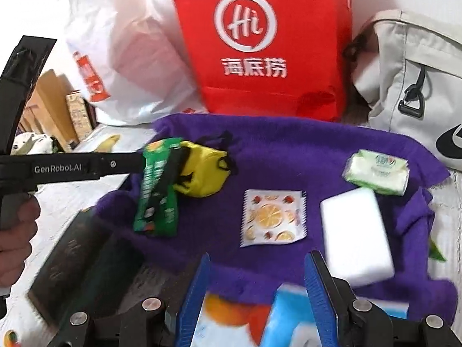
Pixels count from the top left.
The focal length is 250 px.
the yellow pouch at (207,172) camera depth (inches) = 10.8
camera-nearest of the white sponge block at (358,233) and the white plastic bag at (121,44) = white sponge block
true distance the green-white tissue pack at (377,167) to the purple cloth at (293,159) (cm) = 12.6
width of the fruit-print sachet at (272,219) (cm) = 6.3
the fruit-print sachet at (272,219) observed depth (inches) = 9.7
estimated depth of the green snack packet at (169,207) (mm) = 261
